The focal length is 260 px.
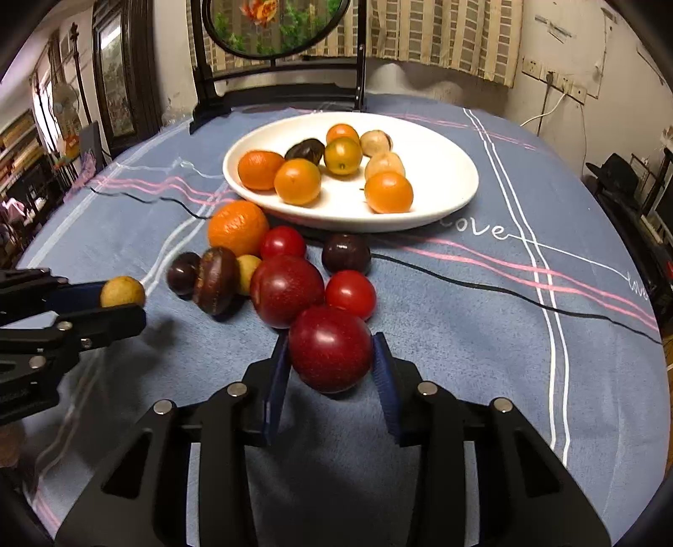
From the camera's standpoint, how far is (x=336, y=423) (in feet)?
0.359

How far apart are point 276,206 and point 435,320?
0.403ft

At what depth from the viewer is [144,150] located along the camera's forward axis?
0.365m

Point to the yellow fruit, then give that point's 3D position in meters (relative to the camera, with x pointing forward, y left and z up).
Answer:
(122,290), at (0.102, 0.110, -0.008)

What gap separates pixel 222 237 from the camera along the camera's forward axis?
15.9 cm

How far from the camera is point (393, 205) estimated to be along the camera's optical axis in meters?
0.184

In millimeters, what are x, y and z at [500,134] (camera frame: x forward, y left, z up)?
(344, -304, 255)

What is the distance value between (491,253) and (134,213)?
36.7 cm

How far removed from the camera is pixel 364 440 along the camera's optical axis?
0.339 feet

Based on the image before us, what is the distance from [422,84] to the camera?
2.587ft

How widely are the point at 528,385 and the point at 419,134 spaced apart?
0.978ft

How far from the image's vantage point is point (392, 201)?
0.183 meters

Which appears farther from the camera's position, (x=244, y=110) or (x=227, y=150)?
(x=244, y=110)

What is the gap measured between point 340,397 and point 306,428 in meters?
0.023

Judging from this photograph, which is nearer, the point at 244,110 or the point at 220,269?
the point at 220,269

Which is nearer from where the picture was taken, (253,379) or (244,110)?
(253,379)

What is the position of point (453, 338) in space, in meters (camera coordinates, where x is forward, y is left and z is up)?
(0.135, -0.069, -0.037)

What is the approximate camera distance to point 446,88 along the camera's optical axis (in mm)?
766
